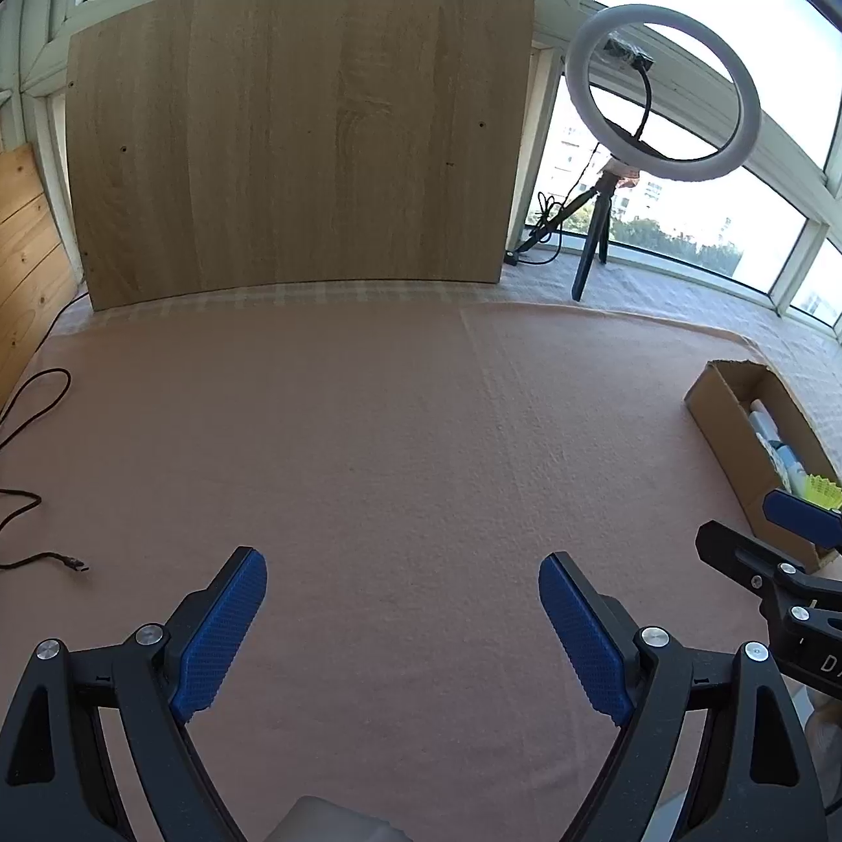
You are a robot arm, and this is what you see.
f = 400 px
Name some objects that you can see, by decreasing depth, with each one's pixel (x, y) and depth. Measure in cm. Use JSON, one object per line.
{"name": "black cable", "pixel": [546, 204], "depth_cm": 48.3}
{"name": "black tripod", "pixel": [597, 236], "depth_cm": 45.4}

